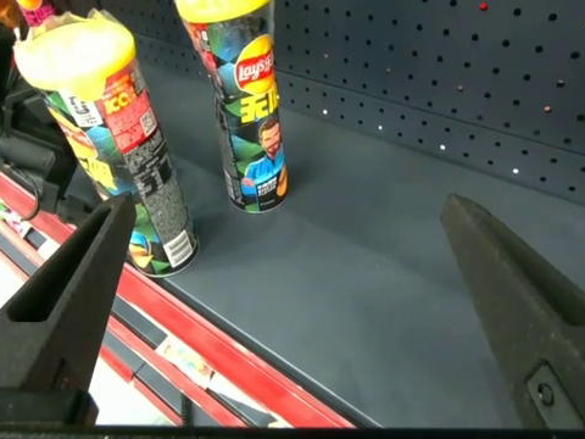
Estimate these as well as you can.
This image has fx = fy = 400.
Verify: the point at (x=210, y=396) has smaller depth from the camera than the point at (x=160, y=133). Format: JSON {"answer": false}
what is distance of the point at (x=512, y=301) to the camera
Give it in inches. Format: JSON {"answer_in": 3.7}
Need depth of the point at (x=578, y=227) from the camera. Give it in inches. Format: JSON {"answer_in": 15.4}
